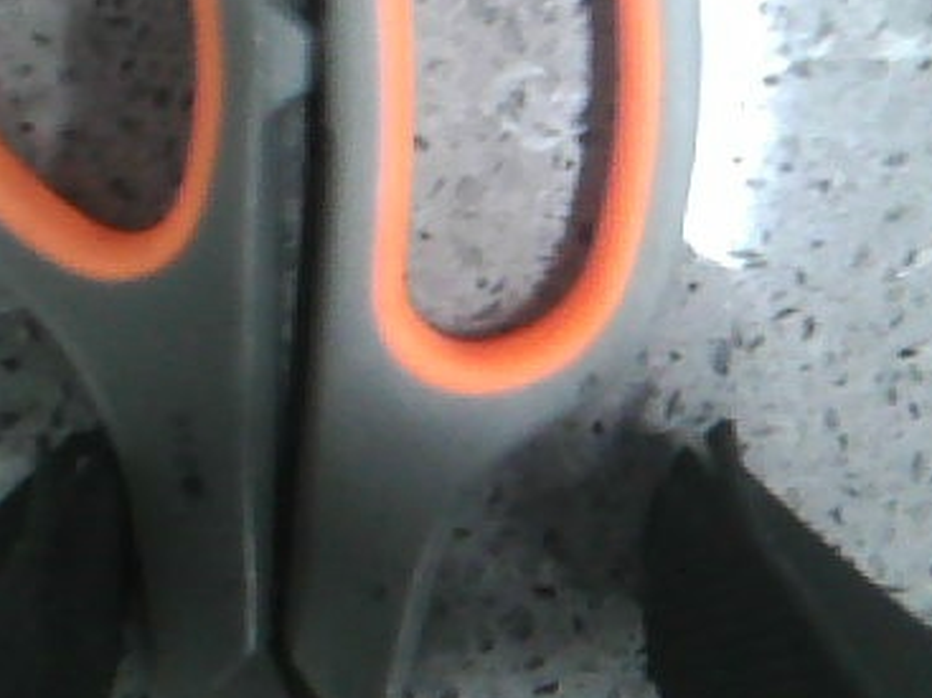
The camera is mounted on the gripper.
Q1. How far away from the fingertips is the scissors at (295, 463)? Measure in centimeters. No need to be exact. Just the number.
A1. 1

